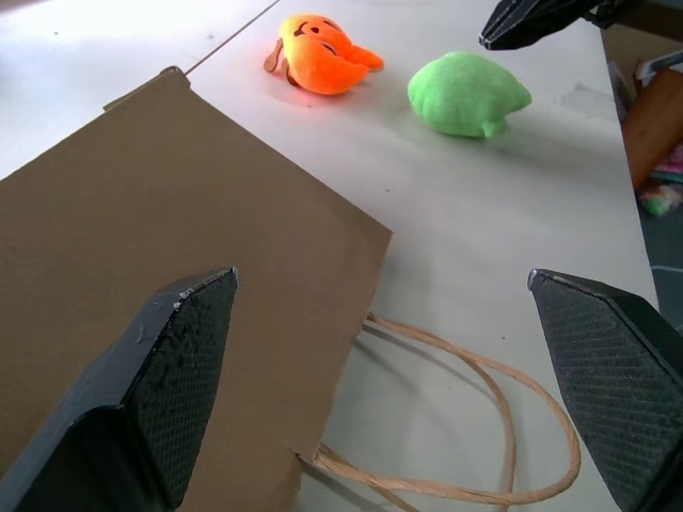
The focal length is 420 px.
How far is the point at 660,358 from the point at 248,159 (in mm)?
200

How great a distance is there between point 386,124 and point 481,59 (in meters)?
0.10

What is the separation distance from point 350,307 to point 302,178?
0.08 metres

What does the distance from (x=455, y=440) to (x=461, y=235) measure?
0.14 metres

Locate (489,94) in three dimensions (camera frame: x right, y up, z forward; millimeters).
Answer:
(117, 127, 327)

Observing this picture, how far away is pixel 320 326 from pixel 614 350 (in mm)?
140

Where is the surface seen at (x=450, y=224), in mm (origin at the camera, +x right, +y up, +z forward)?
(75, 22, 287)

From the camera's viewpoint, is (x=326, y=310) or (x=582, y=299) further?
(x=326, y=310)

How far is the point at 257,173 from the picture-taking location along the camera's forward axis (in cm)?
22.3

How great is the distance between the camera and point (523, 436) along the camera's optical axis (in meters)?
0.20

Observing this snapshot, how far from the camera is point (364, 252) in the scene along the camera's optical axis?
0.760 feet

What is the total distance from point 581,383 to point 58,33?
1.553 ft

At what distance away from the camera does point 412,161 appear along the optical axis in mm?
325

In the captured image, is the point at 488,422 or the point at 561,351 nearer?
the point at 561,351

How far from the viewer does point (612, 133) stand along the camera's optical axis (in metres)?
0.40

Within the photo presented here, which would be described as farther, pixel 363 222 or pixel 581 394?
pixel 363 222

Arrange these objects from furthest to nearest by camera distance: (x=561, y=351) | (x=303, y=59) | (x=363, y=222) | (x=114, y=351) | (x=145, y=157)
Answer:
(x=303, y=59)
(x=363, y=222)
(x=145, y=157)
(x=561, y=351)
(x=114, y=351)

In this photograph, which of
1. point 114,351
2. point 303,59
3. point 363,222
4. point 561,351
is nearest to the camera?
point 114,351

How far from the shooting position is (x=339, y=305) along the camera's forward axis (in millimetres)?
208

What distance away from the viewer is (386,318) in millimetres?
232

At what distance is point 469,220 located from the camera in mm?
292

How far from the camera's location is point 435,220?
287mm

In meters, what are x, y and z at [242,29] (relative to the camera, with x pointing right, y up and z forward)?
(-0.099, 0.233, 0.426)
